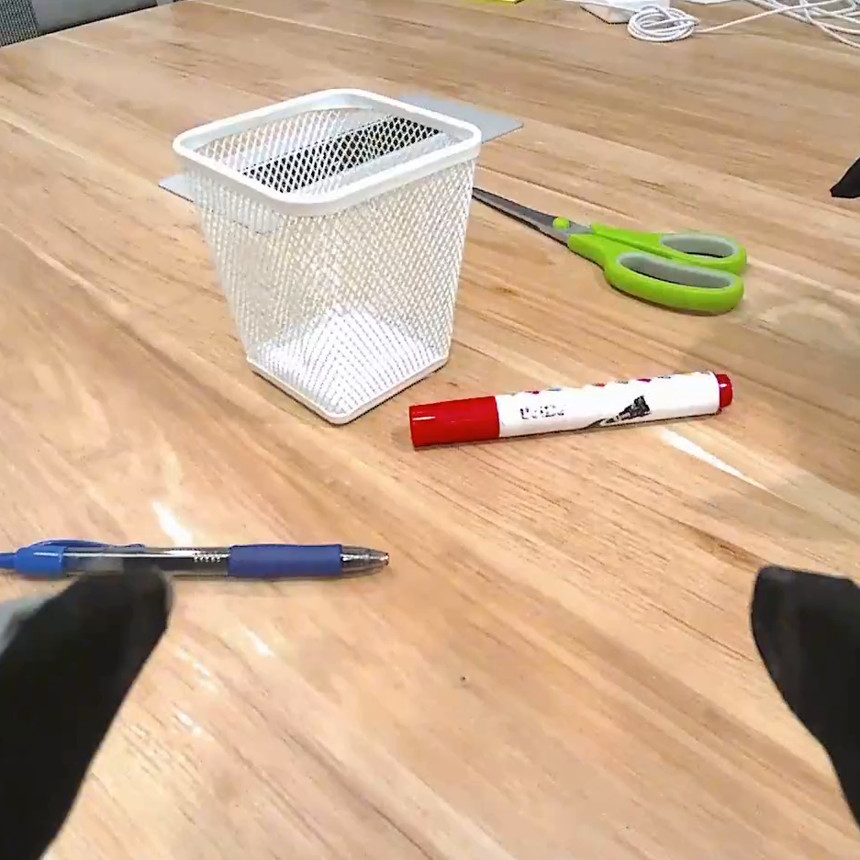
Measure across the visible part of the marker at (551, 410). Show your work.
Actual span ≈ 13.5 cm
Opposite edges: (410, 426), (732, 390)
Span in the image = √((732 − 410)² + (426 − 390)²) = 324 px
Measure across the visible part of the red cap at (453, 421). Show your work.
Actual span ≈ 3.6 cm
Opposite edges: (410, 426), (498, 416)
Span in the image = √((498 − 410)² + (426 − 416)²) = 89 px
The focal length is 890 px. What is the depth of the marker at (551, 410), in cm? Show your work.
Depth = focal length × actual span / span in the image = 890 × 13.5 / 324 = 37.1 cm
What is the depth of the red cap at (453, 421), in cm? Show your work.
Depth = focal length × actual span / span in the image = 890 × 3.6 / 89 = 36.0 cm
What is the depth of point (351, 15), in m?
0.992
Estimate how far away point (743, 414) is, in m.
0.380
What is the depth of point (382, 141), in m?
0.398
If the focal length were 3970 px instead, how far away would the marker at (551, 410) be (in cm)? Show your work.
Depth = focal length × actual span / span in the image = 3970 × 13.5 / 324 = 165.4 cm
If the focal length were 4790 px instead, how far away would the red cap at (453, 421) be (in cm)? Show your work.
Depth = focal length × actual span / span in the image = 4790 × 3.6 / 89 = 193.8 cm
